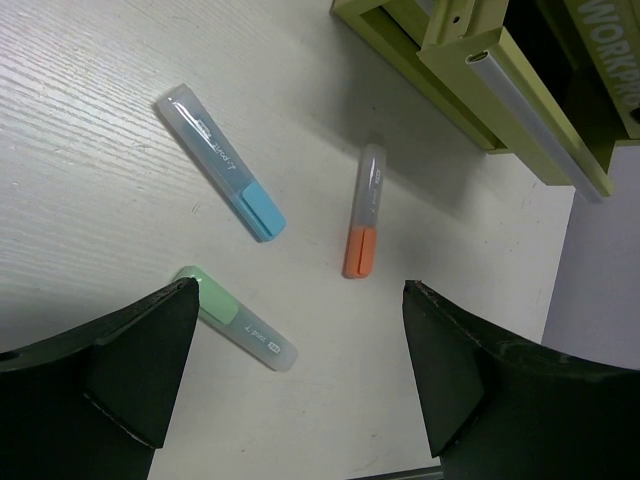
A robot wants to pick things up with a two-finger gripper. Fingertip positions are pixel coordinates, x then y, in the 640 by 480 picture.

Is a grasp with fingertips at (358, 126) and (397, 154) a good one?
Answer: No

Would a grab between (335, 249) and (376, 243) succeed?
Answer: Yes

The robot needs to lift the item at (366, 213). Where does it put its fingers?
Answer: [[338, 204], [383, 224]]

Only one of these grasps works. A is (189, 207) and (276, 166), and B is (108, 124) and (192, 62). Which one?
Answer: A

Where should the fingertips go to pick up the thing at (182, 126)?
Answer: [[201, 191], [247, 150]]

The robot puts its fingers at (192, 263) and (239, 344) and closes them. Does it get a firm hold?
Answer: No

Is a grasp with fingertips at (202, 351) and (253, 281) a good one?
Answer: Yes

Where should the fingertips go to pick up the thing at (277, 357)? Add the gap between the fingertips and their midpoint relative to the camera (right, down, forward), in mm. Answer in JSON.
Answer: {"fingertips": [[221, 351], [258, 298]], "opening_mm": 46, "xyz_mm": [-52, 58, 285]}

